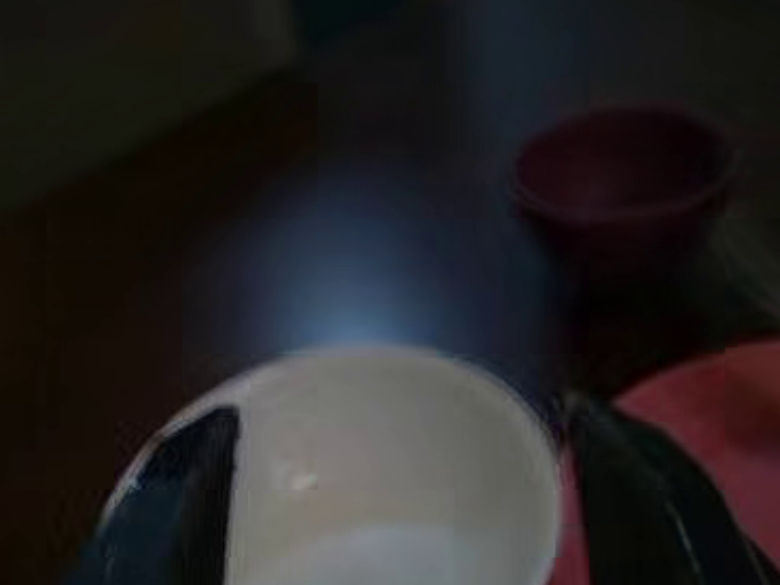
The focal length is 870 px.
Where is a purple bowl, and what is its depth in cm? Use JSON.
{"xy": [622, 187], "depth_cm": 40.2}
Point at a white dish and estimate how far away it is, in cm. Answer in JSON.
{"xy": [395, 522], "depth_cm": 30.4}
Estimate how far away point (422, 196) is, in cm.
48.9
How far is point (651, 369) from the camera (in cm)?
34.0
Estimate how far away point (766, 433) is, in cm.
30.3
